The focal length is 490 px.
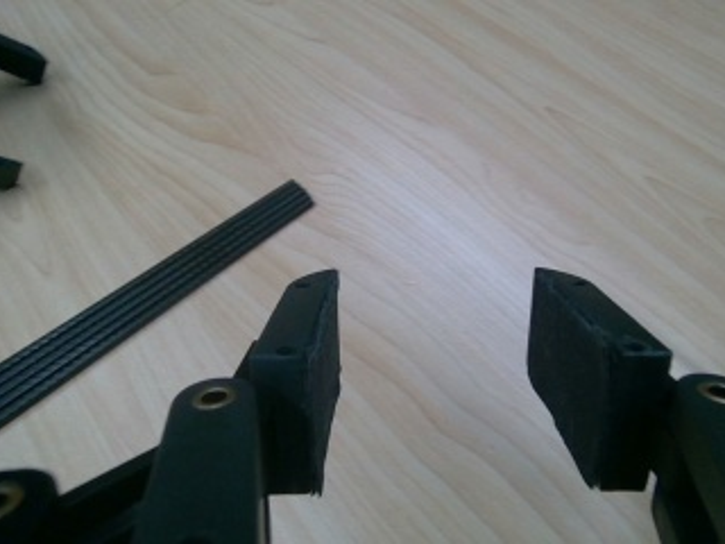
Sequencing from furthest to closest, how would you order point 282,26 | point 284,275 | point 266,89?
point 282,26 > point 266,89 > point 284,275

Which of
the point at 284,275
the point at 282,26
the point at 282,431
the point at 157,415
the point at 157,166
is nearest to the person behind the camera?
the point at 282,431

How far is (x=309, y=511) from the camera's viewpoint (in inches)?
8.30

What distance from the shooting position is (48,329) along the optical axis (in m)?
0.263

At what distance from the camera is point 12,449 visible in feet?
0.774

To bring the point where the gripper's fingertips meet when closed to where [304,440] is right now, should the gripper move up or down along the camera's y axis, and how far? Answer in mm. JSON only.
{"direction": "down", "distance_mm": 19}

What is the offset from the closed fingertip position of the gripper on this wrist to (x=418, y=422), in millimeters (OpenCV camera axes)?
(10, 62, 112)

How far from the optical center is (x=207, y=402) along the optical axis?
0.068m

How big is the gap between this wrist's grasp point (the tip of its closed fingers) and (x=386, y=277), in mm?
149

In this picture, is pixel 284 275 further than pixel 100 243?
No

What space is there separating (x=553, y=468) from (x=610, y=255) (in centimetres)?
11.5

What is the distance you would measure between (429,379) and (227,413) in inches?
6.97

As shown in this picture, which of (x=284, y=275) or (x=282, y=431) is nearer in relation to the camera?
(x=282, y=431)

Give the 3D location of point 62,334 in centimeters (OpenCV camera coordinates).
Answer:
(-15.2, 3.2, 25.9)

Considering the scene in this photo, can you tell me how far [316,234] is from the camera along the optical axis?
277 mm

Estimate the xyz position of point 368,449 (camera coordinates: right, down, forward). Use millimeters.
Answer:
(3, 79, 220)

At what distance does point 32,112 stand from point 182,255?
0.570 ft

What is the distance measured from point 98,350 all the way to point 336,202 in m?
0.145

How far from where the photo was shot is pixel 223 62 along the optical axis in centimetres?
35.4

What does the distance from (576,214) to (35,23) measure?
42.4 centimetres

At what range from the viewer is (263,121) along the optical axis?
323 millimetres

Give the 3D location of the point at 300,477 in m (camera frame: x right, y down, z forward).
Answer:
(-0.009, 0.031, 0.075)

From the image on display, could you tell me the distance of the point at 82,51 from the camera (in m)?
0.374

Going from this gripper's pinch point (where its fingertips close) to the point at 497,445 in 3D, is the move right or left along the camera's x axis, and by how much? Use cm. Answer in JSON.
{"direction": "right", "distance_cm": 4.4}

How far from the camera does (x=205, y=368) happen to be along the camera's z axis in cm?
24.6

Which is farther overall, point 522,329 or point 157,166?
point 157,166

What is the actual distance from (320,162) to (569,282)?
23.2 cm
